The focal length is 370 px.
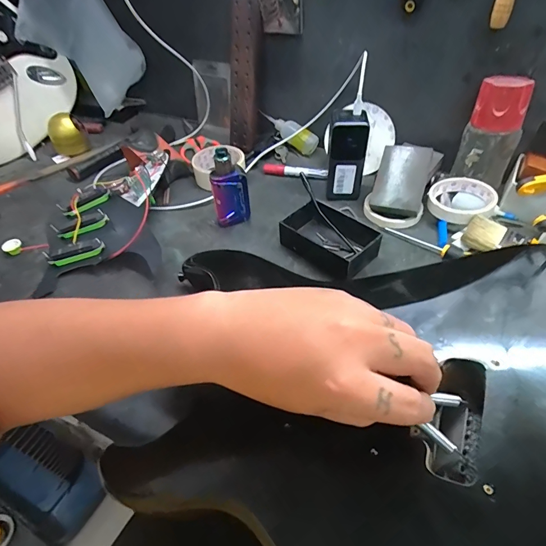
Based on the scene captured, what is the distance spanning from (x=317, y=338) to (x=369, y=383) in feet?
0.122

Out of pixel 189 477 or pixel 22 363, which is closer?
pixel 22 363

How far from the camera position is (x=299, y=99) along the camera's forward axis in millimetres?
671

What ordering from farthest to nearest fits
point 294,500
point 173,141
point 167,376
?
point 173,141 → point 294,500 → point 167,376

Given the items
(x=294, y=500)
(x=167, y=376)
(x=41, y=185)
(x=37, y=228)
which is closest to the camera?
(x=167, y=376)

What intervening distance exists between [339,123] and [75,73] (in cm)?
64.6

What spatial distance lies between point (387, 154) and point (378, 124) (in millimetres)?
105

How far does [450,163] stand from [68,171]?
680 mm

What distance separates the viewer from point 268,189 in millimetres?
639

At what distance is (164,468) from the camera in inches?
12.55

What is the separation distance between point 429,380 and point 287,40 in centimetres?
61.2

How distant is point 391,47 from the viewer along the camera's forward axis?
1.776 ft

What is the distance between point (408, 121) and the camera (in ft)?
1.992

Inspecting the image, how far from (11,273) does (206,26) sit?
650 millimetres

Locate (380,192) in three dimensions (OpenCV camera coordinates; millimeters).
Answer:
(163, -123, 561)

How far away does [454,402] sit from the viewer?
0.266 m

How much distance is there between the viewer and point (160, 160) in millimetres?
616

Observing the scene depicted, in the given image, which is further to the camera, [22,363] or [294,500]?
[294,500]

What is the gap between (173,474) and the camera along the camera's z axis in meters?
0.317

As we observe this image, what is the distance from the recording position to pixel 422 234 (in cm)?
55.1

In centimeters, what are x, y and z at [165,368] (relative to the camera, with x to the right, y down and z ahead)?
(-7.1, 6.3, 24.2)

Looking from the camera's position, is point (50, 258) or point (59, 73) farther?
point (59, 73)

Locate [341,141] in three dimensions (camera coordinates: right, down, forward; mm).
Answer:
(100, -193, 541)
